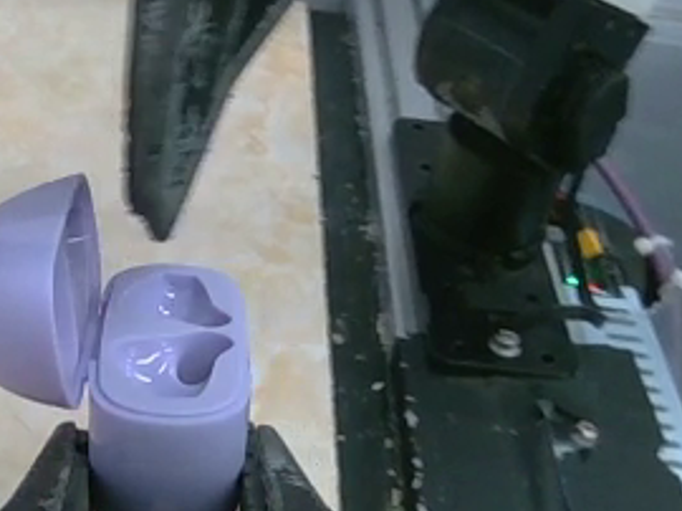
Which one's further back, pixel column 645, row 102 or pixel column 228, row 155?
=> Pixel column 645, row 102
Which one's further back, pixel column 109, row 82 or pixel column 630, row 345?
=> Pixel column 109, row 82
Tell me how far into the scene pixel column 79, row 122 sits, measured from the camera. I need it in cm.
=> 55.2 cm
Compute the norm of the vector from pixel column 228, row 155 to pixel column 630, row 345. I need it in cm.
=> 23.0 cm
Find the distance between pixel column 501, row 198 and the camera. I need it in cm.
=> 48.8 cm
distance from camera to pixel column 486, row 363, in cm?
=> 46.1 cm
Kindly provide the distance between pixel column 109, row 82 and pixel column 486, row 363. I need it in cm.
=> 28.5 cm
